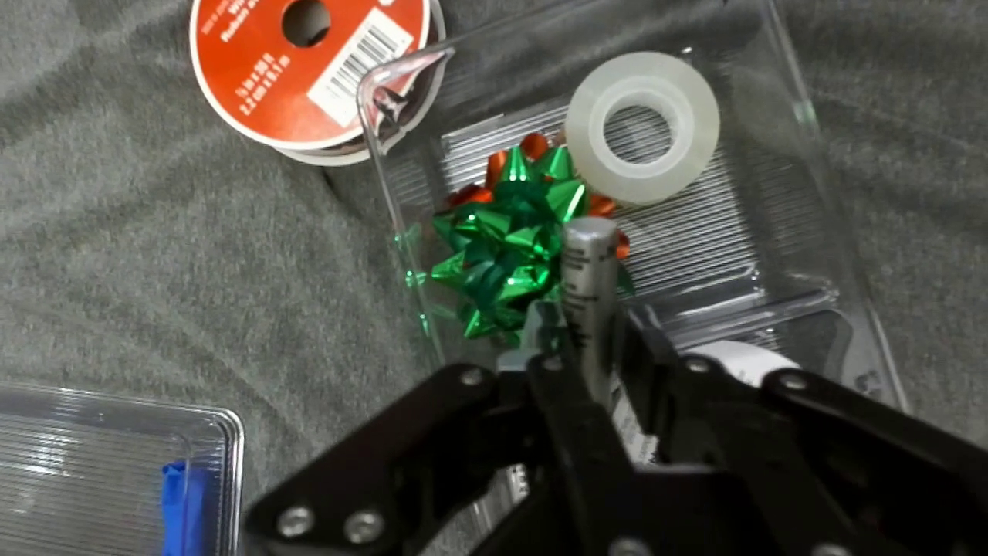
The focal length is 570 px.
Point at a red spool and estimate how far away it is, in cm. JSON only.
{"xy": [297, 70], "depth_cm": 22.4}
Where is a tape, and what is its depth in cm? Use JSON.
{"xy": [698, 143], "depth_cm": 20.7}
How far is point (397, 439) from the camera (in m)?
0.100
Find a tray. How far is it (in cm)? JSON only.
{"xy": [706, 232], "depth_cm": 22.0}
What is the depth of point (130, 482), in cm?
26.6
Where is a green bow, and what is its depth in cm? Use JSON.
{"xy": [494, 247], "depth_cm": 18.9}
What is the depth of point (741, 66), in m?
0.216
